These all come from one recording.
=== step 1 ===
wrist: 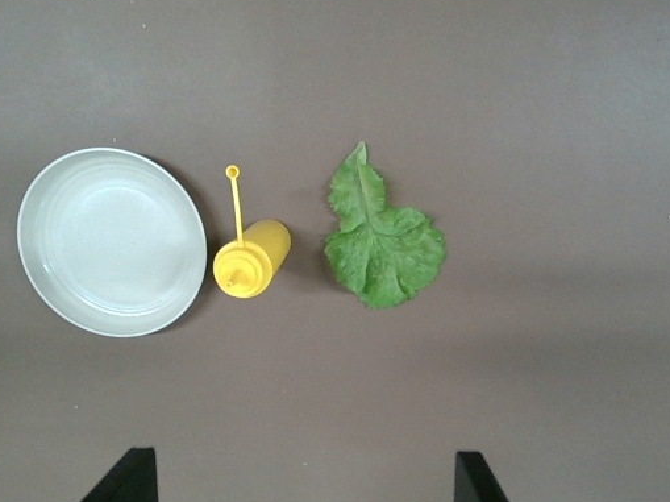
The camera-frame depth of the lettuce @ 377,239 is 531 millimetres.
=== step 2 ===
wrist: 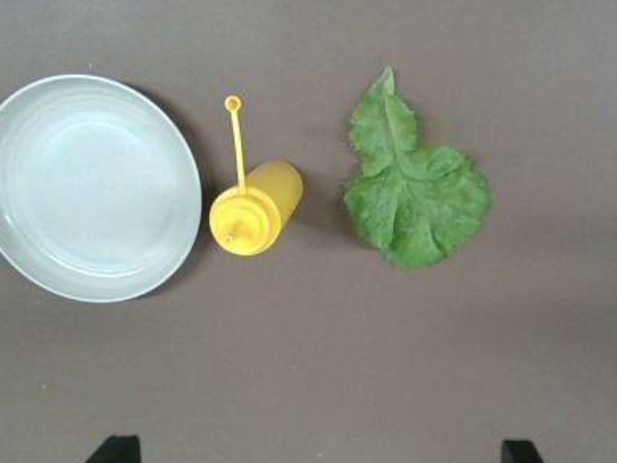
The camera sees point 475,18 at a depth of 497 millimetres.
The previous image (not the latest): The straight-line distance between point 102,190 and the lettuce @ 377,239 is 292 millimetres.
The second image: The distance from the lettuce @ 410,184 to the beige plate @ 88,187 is 285 millimetres.
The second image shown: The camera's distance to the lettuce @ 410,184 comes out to 522 millimetres.
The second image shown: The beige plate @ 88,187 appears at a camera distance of 565 millimetres.
